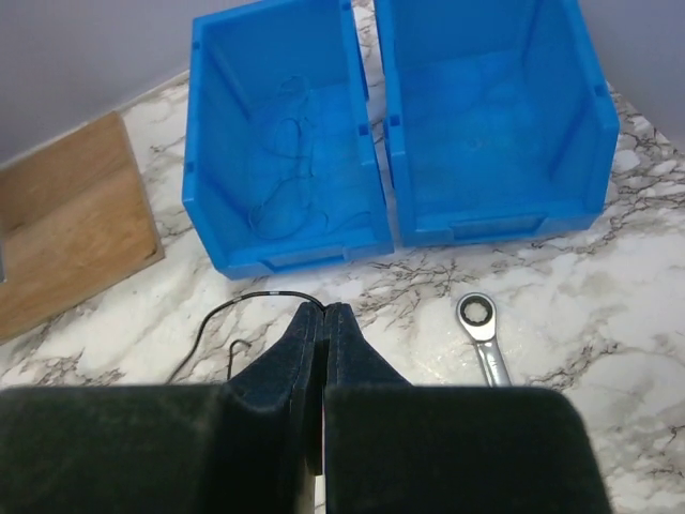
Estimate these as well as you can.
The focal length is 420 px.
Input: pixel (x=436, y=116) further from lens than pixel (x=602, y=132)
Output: yes
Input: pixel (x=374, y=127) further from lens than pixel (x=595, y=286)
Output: yes
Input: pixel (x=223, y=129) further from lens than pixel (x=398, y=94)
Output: yes
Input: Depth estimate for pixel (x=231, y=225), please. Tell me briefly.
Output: 37.7 cm.
